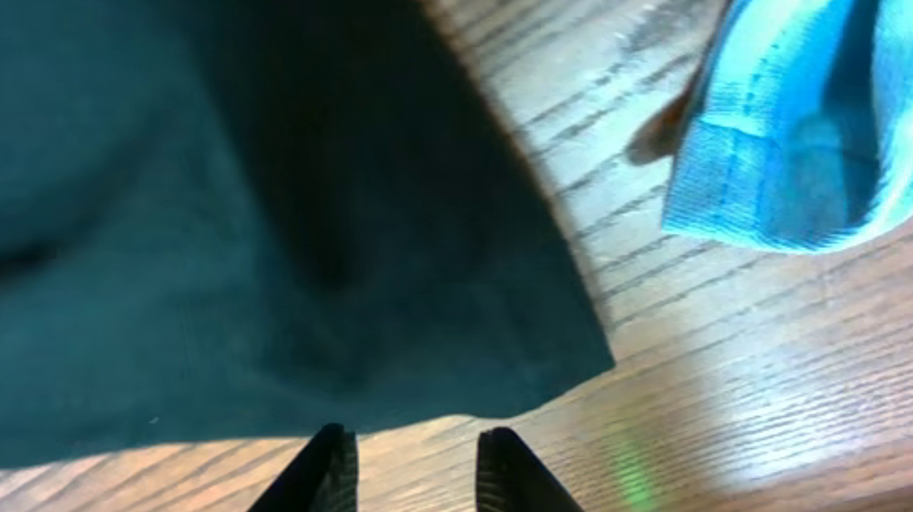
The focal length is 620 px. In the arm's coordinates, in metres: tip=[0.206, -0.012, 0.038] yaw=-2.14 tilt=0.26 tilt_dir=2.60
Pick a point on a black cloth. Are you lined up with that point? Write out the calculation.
Black cloth: at (186, 233)
Spot straight below the gripper: (413, 253)
Gap right in the picture ~ -0.048 m
Gap up in the picture ~ 0.006 m
Picture right, in the arm's axes = (cos(yaw), sin(yaw)) = (cos(-2.14), sin(-2.14)) = (-0.539, -0.842)
Picture up, in the arm's axes = (-sin(yaw), cos(yaw)) = (0.842, -0.539)
Move = gap right * picture right + gap up * picture up = -0.048 * (-0.539, -0.842) + 0.006 * (0.842, -0.539) = (0.031, 0.037) m
New position = tip + move = (0.206, -0.012) + (0.031, 0.037) = (0.237, 0.025) m
Distance to move = sqrt(0.031**2 + 0.037**2) = 0.048 m
Lined up (within 0.02 m)? 0.048 >= 0.02, so no
